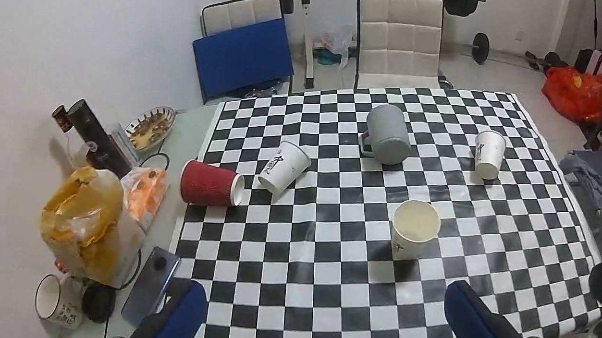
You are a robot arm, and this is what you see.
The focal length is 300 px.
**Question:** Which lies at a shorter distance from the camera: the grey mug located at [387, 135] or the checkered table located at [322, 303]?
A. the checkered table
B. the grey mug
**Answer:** A. the checkered table

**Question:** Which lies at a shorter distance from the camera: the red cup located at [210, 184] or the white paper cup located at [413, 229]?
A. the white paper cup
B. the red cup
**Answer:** A. the white paper cup

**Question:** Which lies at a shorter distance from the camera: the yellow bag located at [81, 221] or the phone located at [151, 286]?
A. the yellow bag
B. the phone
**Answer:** A. the yellow bag

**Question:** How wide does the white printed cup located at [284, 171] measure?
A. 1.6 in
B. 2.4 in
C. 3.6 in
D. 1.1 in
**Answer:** B. 2.4 in

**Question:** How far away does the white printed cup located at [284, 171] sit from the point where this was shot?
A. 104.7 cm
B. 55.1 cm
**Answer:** B. 55.1 cm

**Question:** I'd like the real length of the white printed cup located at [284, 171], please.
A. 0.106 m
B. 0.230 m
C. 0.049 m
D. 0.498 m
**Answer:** A. 0.106 m

